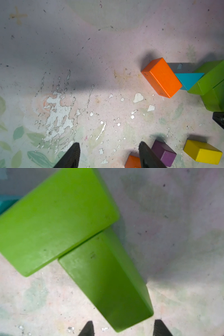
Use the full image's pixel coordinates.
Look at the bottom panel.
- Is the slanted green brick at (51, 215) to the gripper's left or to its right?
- Left.
